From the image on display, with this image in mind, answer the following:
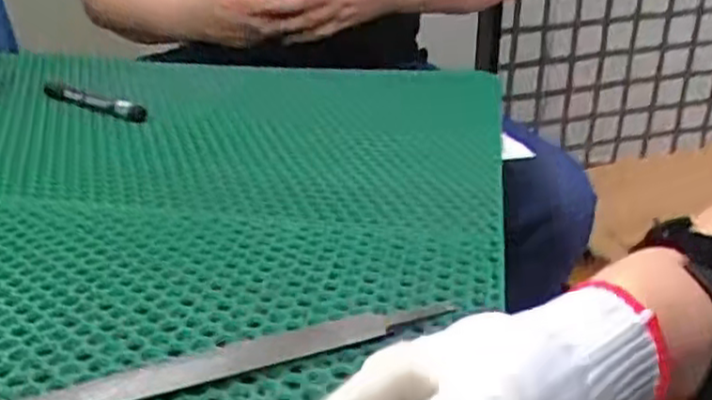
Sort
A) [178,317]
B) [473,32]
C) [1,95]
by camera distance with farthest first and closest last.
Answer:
[473,32] > [1,95] > [178,317]

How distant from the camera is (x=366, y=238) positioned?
1.493ft

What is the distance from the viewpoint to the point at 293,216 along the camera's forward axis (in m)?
0.48

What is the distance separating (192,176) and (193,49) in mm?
429

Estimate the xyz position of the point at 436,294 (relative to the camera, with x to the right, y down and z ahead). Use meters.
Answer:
(0.044, 0.052, 0.397)

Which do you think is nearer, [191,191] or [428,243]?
[428,243]

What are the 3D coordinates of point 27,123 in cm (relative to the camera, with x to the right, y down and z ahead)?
(-29.7, -6.9, 64.9)

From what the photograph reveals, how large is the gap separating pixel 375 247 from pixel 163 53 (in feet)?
2.04

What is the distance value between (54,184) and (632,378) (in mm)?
431

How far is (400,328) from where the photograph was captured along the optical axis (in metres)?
0.36

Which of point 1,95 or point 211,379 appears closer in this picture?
point 211,379

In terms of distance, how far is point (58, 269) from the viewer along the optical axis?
41.6 centimetres

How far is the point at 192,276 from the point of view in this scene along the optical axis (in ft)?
1.35

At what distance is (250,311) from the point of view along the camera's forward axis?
15.04 inches

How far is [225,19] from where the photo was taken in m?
0.83

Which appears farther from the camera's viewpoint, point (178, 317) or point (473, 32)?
point (473, 32)

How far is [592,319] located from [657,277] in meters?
0.05

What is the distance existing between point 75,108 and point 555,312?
55.3cm

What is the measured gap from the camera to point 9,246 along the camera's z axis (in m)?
0.44

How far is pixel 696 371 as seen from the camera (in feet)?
0.94

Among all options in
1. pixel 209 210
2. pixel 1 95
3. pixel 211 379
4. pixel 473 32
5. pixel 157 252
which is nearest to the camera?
pixel 211 379

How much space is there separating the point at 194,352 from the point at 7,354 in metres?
0.09

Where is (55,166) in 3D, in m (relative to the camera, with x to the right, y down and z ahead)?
(-0.235, -0.026, 0.562)
